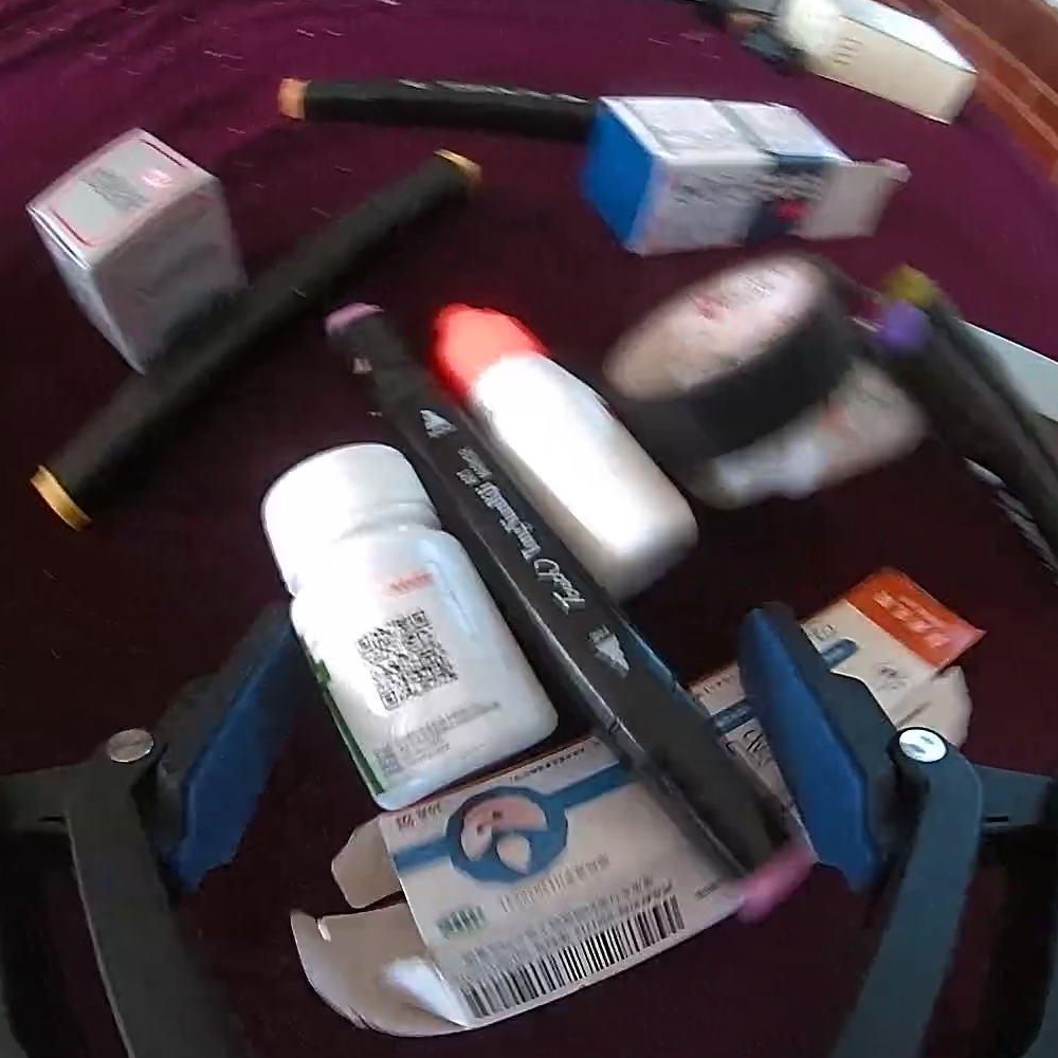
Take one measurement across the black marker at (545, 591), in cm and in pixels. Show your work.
Physical span ≈ 1.4 cm
Endpoints: (510, 620), (580, 563)
Apparent span = √((580 − 510)² + (620 − 563)²) = 90 px
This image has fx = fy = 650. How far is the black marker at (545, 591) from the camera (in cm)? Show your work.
Depth = focal length × physical span / apparent span = 650 × 1.4 / 90 = 10.1 cm
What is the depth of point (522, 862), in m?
0.084
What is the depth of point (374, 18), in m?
0.245
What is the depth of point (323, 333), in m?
0.152
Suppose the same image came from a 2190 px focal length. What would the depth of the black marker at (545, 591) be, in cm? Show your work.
Depth = focal length × physical span / apparent span = 2190 × 1.4 / 90 = 34.1 cm
